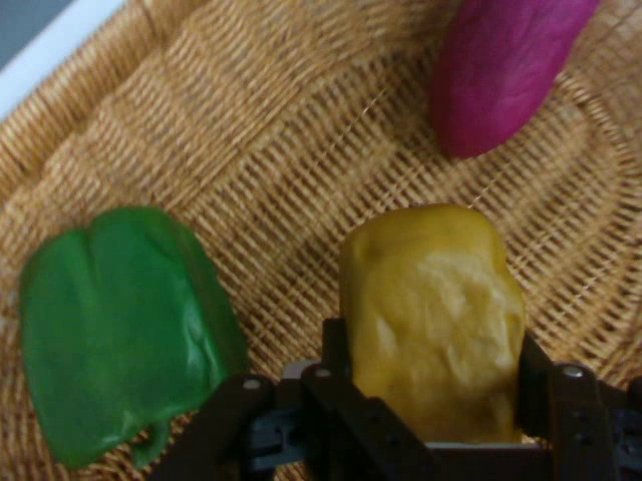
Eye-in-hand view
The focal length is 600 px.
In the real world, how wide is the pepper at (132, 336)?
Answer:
The pepper at (132, 336): about 72 mm.
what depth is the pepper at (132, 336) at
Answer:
The camera is 191 mm from the pepper at (132, 336).
